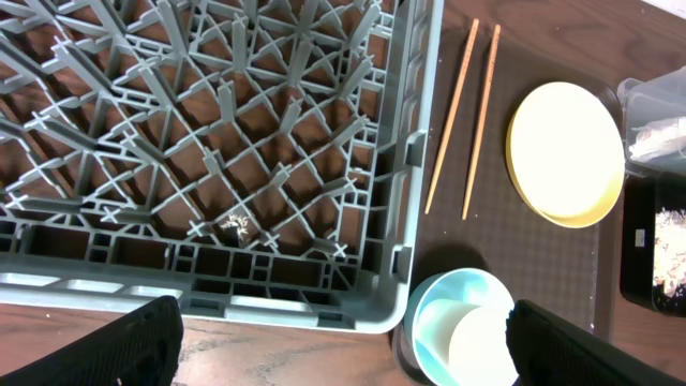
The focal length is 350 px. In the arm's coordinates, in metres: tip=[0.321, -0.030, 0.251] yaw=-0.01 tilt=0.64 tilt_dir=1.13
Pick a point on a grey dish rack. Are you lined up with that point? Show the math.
Grey dish rack: pixel (118, 239)
Where the gripper would land if lowered vertically: (265, 258)
Offset right in the image ≈ -0.124 m
Offset up in the image ≈ 0.016 m
Image right, in the arm's axes = (cos(yaw), sin(yaw)) = (cos(-0.01), sin(-0.01)) = (1.000, -0.010)
Image up, in the arm's axes = (-sin(yaw), cos(yaw)) = (0.010, 1.000)
Move = offset right × image right + offset up × image up = -0.124 × (1.000, -0.010) + 0.016 × (0.010, 1.000) = (-0.124, 0.017) m
New position = tip + move = (0.321, -0.030) + (-0.124, 0.017) = (0.197, -0.013) m
Length of the move = √((-0.124)² + 0.017²) = 0.125 m
Lined up (within 0.02 m)? 0.125 ≥ 0.02, so no
